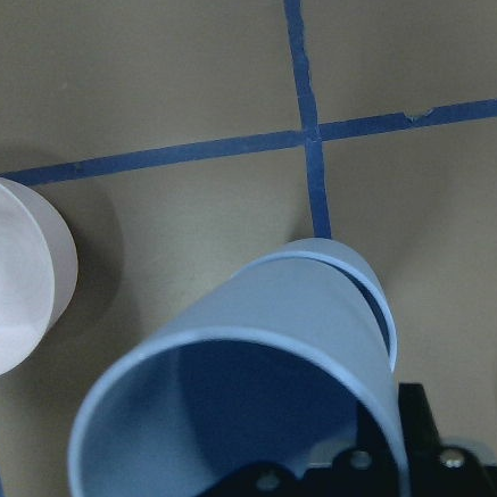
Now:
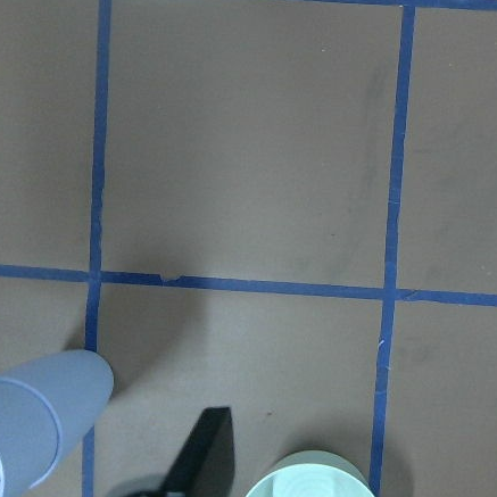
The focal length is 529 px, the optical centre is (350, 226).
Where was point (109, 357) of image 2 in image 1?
[353, 243]
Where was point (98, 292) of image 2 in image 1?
[320, 157]
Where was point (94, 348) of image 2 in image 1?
[329, 235]
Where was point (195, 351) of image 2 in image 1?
[472, 215]
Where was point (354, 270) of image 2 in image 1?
out of view
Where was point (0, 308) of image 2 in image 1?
[188, 209]
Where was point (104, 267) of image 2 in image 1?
[322, 119]
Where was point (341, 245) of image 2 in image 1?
out of view
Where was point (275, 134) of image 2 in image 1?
out of view
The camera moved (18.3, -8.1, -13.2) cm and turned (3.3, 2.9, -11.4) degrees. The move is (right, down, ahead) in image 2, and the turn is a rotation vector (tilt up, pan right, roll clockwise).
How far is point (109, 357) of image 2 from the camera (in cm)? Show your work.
In image 1: (353, 243)
Lens distortion: small
With the camera's turn undone = (353, 243) rotated by (-3.3, -2.9, 11.4) degrees = (320, 271)
Disparity in x = 320 − 109 = 211 px
Pixels from centre = 320 − 350 = -30 px
Depth = (focal length × move right − pixels from centre × move ahead) ÷ disparity = (529 × 18.3 − (-30) × (-13.2)) ÷ 211 = (9680.7 − 396) ÷ 211 = 9284.7 ÷ 211 = 44.0 cm
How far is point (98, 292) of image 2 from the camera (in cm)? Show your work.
In image 1: (320, 157)
Lens distortion: small
With the camera's turn undone = (320, 157) rotated by (-3.3, -2.9, 11.4) degrees = (305, 180)
Disparity in x = 305 − 98 = 207 px
Pixels from centre = 305 − 350 = -45 px
Depth = (focal length × move right − pixels from centre × move ahead) ÷ disparity = (529 × 18.3 − (-45) × (-13.2)) ÷ 207 = (9680.7 − 594) ÷ 207 = 9086.7 ÷ 207 = 43.9 cm
